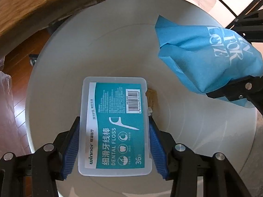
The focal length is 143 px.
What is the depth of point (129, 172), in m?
0.080
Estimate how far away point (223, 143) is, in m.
0.137
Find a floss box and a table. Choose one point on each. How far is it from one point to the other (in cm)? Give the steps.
Floss box: at (115, 126), depth ≈ 9.9 cm
Table: at (27, 5), depth ≈ 4.9 cm
Difference across the image ≈ 7.7 cm
Depth difference = 9.9 − 4.9 = 5.0 cm
Total distance = √(difference across the image² + depth difference²) = √(7.7² + 5.0²) = 9.2 cm
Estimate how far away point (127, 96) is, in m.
0.111
